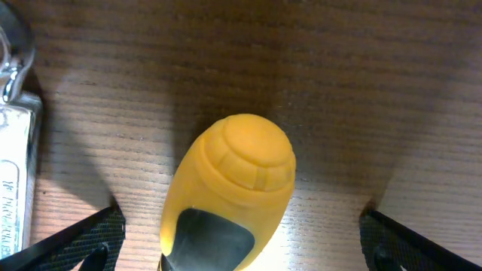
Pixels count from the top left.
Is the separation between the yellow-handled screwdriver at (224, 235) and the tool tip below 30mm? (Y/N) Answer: N
